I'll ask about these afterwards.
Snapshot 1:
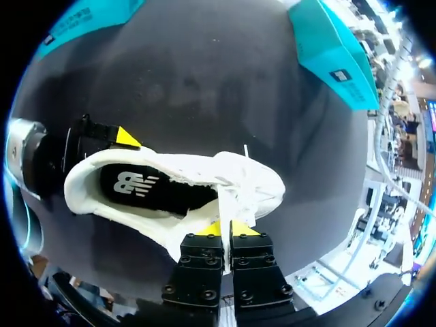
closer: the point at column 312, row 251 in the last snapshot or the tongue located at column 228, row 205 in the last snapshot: the tongue located at column 228, row 205 in the last snapshot
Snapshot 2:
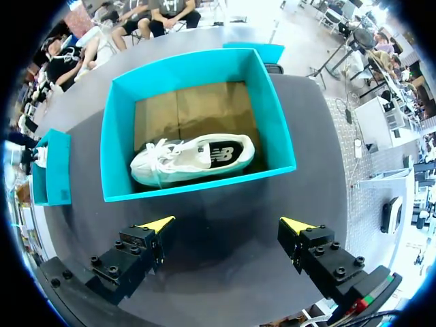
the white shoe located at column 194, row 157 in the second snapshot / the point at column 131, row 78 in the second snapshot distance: 10.9 inches
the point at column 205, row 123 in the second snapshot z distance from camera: 14.4 inches
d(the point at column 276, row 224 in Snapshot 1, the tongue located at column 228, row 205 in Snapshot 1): 8.8 inches
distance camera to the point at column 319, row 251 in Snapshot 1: 16.7 inches
